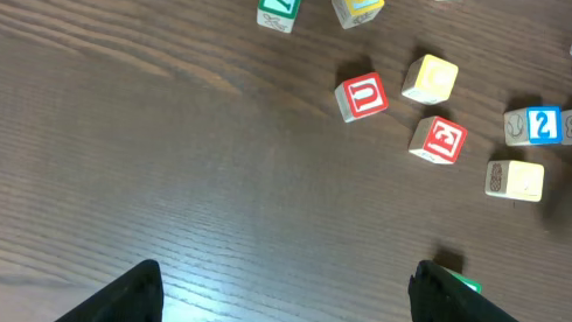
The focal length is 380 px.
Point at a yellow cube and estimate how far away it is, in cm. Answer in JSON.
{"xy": [513, 176], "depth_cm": 30.2}
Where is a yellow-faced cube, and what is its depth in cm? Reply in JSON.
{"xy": [357, 0], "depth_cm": 30.0}
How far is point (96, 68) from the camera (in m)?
0.311
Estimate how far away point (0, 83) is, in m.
0.305
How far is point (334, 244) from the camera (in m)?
0.319
